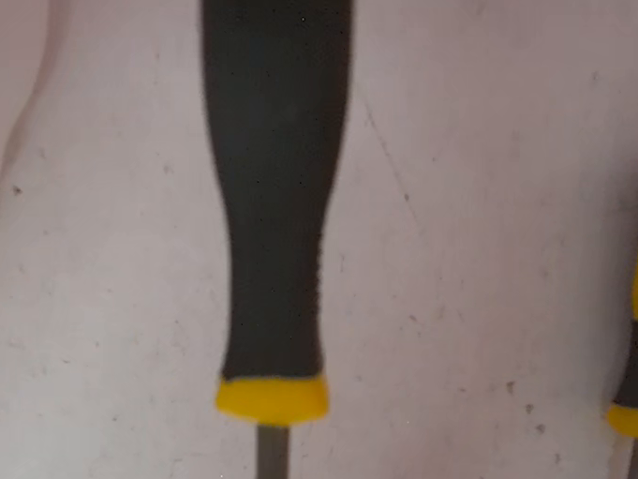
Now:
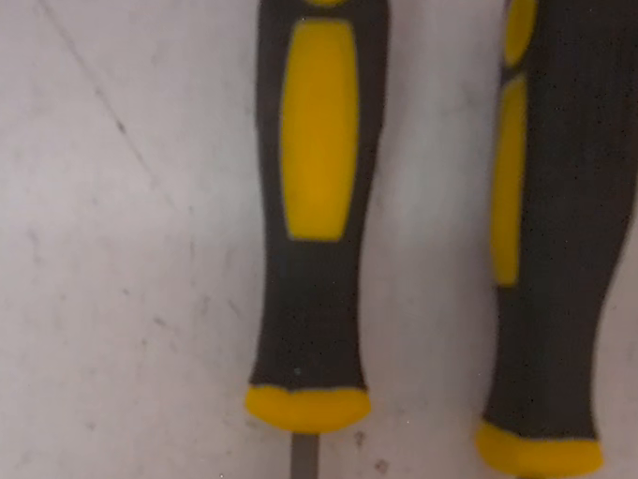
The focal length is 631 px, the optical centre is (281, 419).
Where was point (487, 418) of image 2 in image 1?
[617, 402]
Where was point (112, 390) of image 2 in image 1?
[377, 357]
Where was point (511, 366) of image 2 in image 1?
out of view
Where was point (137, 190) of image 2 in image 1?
[411, 236]
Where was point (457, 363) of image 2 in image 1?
[598, 368]
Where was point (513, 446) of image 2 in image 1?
out of view
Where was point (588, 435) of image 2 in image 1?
out of view
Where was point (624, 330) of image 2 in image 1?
out of view
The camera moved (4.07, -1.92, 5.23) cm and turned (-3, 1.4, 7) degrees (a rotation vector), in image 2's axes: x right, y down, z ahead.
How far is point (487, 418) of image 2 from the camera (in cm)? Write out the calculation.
Same point in image 1: (617, 402)
Lens distortion: small
With the camera's turn undone = (617, 402) rotated by (3, -1.4, -7) degrees = (592, 330)
Parallax in x = 592 - 487 = 105 px
Pixels from centre = 592 - 281 = 311 px
Depth = (focal length * move right - pixels from centre * move ahead) / parallax = (631 * 4.07 - 311 * 5.23) / 105 = (2568.17 - 1626.53) / 105 = 941.64 / 105 = 9.0 cm
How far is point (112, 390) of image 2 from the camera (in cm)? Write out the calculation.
Same point in image 1: (377, 357)
Lens distortion: small
With the camera's turn undone = (377, 357) rotated by (3, -1.4, -7) degrees = (352, 313)
Parallax in x = 352 - 112 = 240 px
Pixels from centre = 352 - 281 = 71 px
Depth = (focal length * move right - pixels from centre * move ahead) / parallax = (631 * 4.07 - 71 * 5.23) / 240 = (2568.17 - 371.33) / 240 = 2196.84 / 240 = 9.2 cm
